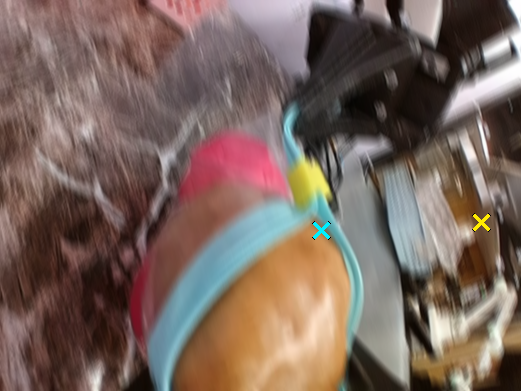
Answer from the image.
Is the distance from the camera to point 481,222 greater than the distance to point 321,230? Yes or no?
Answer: Yes.
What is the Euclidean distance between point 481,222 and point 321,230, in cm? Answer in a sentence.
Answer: That's roughly 416.3 cm.
